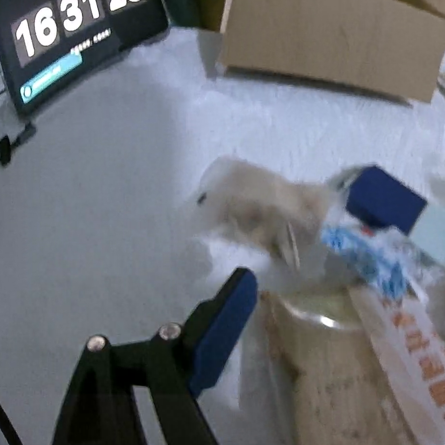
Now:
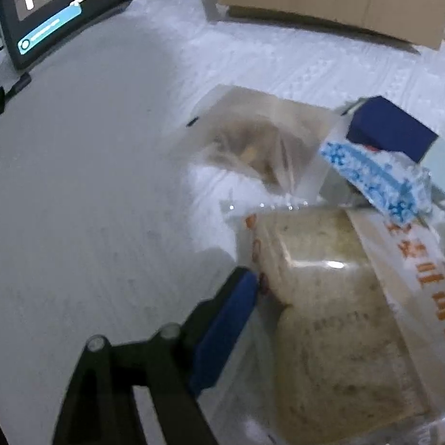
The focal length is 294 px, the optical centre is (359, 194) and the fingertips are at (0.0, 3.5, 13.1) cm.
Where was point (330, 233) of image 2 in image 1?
[333, 307]
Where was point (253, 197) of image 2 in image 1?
[262, 272]
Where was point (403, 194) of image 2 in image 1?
[395, 273]
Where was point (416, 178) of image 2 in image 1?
[406, 258]
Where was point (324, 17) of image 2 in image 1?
[320, 77]
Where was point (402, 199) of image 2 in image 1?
[393, 278]
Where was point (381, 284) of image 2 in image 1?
[376, 353]
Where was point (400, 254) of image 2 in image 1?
[392, 325]
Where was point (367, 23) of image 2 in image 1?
[362, 81]
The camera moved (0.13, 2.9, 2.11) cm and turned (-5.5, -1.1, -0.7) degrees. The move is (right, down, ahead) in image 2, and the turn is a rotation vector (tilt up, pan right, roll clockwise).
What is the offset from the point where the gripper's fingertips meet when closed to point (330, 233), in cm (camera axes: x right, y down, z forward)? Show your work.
Same point in image 1: (333, 307)
Lens distortion: too large to triangulate
Estimated depth ≈ 12.7 cm
Right of the camera = (x - centre x) · depth / focal length = (330 - 359) · 12.7 / 294 = -1.3 cm
Down from the camera = (y - centre y) · depth / focal length = (233 - 194) · 12.7 / 294 = 1.7 cm
Offset = (right, down, depth) - fingertips = (-1.3, 1.7, 12.7) - (0.0, 3.5, 13.1) = (-1.3, -1.8, -0.4) cm
Would closing now pinch that exact spot? maybe
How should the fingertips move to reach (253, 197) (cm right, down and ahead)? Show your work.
Same point in image 1: (262, 272)
Lens distortion: too large to triangulate
Estimated depth ≈ 15.7 cm
Right of the camera ≈ -6.0 cm
Down from the camera ≈ 0.2 cm
Offset = (right, down, depth) - fingertips = (-6.0, 0.2, 15.7) - (0.0, 3.5, 13.1) = (-6.0, -3.3, 2.6) cm
Would closing now pinch that exact spot? no
